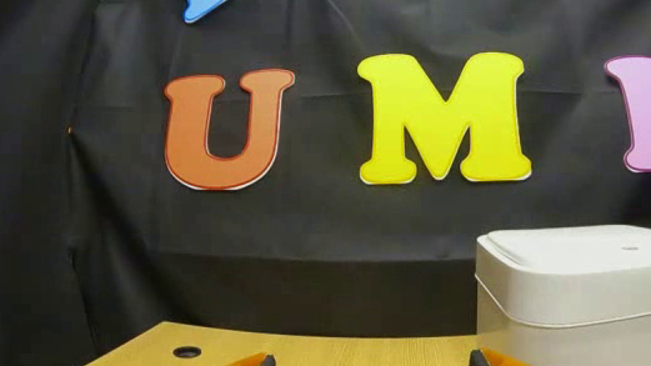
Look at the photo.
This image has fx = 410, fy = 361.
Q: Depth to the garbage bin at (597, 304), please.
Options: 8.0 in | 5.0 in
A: 8.0 in
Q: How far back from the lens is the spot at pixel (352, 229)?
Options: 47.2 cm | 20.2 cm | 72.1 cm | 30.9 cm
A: 72.1 cm
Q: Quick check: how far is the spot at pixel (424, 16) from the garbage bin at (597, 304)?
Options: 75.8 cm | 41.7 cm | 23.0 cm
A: 75.8 cm
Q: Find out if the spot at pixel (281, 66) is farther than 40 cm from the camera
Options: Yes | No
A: Yes
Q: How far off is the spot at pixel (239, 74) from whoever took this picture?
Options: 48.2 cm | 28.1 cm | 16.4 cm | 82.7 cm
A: 82.7 cm
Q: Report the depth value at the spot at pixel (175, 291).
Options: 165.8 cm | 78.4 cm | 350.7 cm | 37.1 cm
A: 78.4 cm
